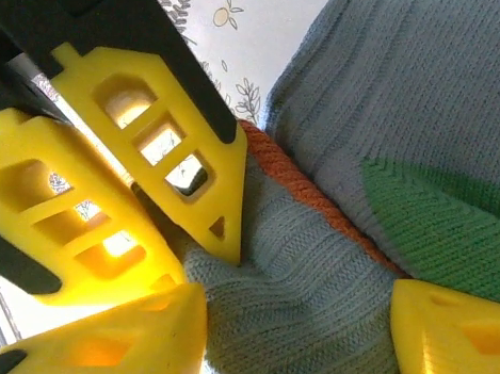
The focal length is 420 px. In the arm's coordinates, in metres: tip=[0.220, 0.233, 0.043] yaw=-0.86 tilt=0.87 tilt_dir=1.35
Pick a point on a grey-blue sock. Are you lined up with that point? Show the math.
Grey-blue sock: at (483, 28)
Spot straight below the gripper: (299, 302)
Gap right in the image ≈ 0.041 m
Gap up in the image ≈ 0.064 m
Image right, in the arm's axes = (cos(yaw), sin(yaw)) = (cos(-0.86), sin(-0.86)) = (0.652, -0.758)
Image up, in the arm's axes = (-sin(yaw), cos(yaw)) = (0.758, 0.652)
Move = gap right * image right + gap up * image up = 0.041 * (0.652, -0.758) + 0.064 * (0.758, 0.652) = (0.075, 0.011) m
Target = tip + move = (0.220, 0.233) + (0.075, 0.011) = (0.295, 0.244) m
Length of the move = sqrt(0.075^2 + 0.011^2) = 0.076 m
Lined up (within 0.02 m)? 0.076 >= 0.02, so no
